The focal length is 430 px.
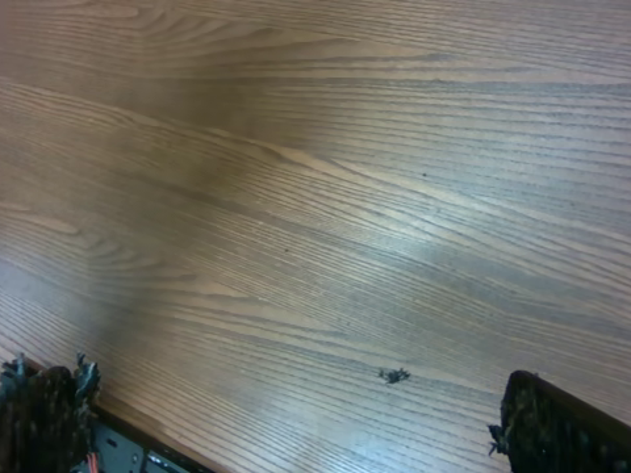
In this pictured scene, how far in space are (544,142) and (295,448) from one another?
38.3 centimetres

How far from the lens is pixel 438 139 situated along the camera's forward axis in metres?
0.402

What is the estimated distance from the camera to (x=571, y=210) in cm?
37.0

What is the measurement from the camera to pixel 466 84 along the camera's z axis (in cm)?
39.5

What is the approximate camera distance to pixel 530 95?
0.379m

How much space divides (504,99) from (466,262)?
0.491 ft

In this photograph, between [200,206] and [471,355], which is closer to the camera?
[471,355]

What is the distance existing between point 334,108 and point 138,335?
350 mm

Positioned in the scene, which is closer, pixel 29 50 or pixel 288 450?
pixel 288 450

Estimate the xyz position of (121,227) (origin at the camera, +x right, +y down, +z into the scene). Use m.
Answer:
(-0.239, -0.011, 0.515)

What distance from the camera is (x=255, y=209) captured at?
0.460 metres

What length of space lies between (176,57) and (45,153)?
0.233 meters

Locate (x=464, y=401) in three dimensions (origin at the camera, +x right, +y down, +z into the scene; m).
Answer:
(0.137, 0.151, 0.397)

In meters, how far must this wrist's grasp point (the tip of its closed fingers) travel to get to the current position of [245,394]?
0.402

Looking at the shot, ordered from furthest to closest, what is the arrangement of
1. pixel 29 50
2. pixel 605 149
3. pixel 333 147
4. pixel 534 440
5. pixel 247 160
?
pixel 29 50 > pixel 247 160 > pixel 333 147 > pixel 605 149 > pixel 534 440

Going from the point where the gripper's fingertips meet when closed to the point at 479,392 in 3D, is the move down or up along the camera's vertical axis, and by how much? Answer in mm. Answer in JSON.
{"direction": "down", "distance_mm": 107}

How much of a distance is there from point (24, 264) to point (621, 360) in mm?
688

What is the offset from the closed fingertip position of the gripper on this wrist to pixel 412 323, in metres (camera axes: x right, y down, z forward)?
(0.096, 0.049, 0.316)

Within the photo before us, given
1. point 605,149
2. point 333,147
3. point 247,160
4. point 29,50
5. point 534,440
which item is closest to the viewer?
point 534,440

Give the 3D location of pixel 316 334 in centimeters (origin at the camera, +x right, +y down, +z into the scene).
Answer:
(0.0, 10.0, 43.9)

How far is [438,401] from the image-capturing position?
40.4 centimetres

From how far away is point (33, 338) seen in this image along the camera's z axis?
56.3cm

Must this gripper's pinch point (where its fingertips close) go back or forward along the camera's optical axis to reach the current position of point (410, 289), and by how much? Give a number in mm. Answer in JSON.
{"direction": "forward", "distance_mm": 315}

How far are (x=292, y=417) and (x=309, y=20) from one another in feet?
1.363

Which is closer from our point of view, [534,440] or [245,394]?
[534,440]

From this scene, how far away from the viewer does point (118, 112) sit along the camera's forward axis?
0.516 metres

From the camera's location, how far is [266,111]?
0.455 meters
